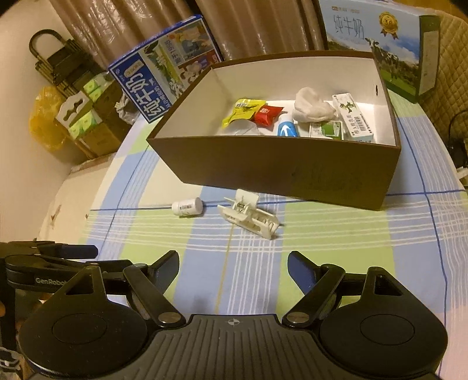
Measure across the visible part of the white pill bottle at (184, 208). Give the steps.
Physical size ~ 5.3 cm
Edge pixels: (172, 210), (203, 205)
Size in the image = sqrt((203 - 172)**2 + (210 - 205)**2) = 31 px
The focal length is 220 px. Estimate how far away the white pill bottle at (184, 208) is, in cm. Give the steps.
Distance from the camera = focal length * physical size / size in the image = 220 * 5.3 / 31 = 37.6 cm
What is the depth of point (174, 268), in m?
0.120
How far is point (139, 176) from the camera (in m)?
0.475
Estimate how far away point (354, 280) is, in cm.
8.0
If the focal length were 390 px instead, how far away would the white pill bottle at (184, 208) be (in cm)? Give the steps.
Distance from the camera = focal length * physical size / size in the image = 390 * 5.3 / 31 = 66.7 cm
